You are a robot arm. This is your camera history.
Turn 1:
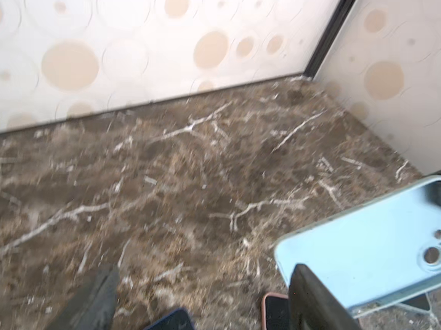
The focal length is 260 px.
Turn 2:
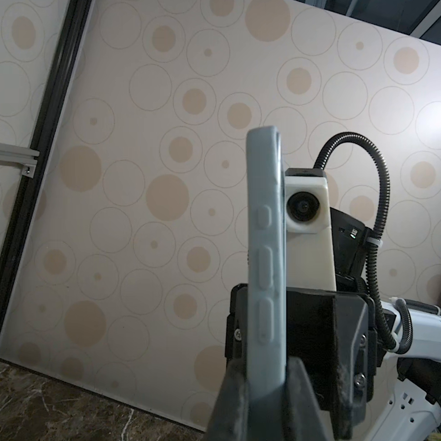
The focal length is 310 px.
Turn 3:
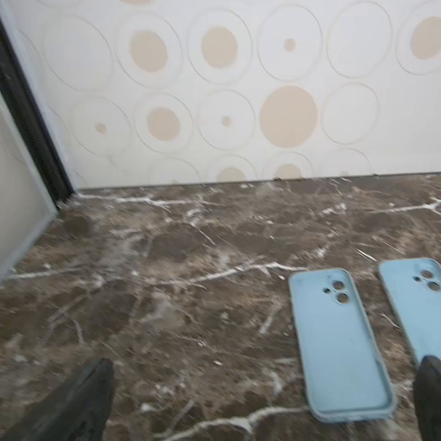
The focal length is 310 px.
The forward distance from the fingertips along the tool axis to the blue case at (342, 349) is 14.6 centimeters.
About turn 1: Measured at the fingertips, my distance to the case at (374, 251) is 19.0 centimeters.
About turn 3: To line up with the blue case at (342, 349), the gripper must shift right.
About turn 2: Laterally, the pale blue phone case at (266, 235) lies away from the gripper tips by 0.2 centimeters to the right.
